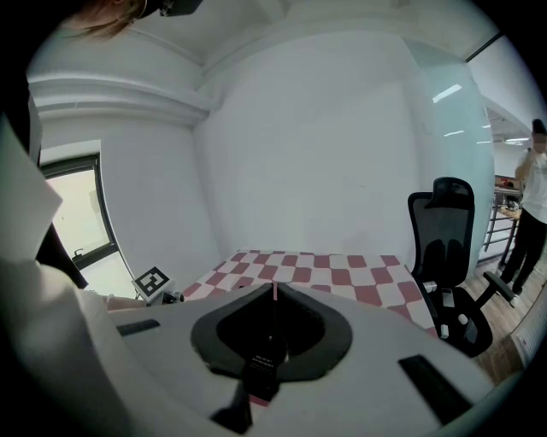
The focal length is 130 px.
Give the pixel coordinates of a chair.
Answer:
(449, 247)

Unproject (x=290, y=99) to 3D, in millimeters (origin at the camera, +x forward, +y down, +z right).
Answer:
(824, -970, 116)

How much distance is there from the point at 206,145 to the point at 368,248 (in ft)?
6.459

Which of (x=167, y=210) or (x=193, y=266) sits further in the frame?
(x=193, y=266)

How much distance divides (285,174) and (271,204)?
0.304 meters

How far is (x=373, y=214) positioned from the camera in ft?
2.909

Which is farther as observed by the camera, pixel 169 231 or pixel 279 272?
pixel 169 231

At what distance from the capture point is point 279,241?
1.285 meters

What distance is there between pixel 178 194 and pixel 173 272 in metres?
0.835

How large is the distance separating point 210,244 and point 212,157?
1.075 m

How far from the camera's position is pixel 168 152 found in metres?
1.056

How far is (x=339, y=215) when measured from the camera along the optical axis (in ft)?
3.255

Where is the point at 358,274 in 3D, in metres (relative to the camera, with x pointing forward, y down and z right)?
(0.385, 0.193, 0.287)

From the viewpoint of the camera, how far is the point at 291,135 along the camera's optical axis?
92.5 centimetres

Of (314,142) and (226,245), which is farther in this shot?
(226,245)

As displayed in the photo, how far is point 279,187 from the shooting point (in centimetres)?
111.0

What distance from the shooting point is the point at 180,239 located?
1.207 metres

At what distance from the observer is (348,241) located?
1.028 m
